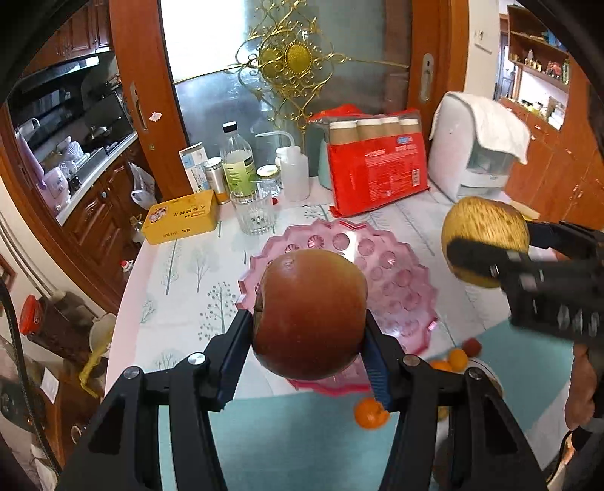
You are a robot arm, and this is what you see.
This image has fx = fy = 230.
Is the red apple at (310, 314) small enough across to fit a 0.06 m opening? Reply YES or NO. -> YES.
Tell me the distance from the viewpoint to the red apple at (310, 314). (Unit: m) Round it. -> 0.08 m.
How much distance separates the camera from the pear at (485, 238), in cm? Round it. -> 10 cm.
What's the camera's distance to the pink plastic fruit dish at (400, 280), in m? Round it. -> 0.34 m.
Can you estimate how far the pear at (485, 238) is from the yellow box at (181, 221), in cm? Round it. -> 52 cm.
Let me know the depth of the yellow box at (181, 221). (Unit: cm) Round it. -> 46 cm.
